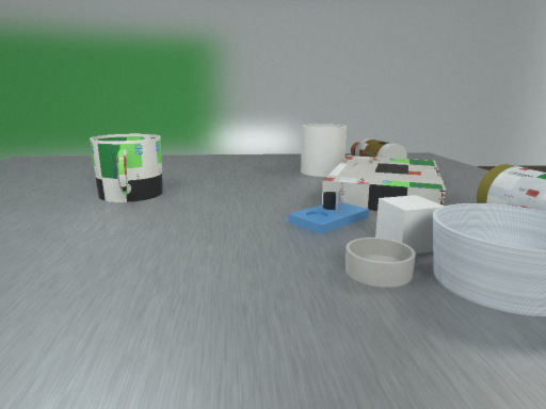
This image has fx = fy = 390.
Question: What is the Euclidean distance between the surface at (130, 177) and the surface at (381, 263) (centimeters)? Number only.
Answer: 33.7

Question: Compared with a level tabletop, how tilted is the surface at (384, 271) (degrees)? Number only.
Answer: 89

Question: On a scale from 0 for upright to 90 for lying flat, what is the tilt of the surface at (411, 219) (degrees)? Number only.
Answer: 0

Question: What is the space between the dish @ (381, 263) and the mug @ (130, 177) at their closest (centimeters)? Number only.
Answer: 27.3

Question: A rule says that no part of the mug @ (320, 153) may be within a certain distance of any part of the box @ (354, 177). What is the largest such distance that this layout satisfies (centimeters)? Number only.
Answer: 0.7

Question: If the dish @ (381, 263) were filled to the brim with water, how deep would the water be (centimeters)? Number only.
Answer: 1.4

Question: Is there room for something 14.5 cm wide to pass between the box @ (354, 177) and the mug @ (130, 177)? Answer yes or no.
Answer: Yes

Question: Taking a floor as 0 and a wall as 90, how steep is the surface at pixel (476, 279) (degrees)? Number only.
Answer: 83

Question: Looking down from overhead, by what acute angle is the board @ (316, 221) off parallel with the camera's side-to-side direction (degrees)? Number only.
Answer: 43

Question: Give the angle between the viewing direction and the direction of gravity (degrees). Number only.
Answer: 74

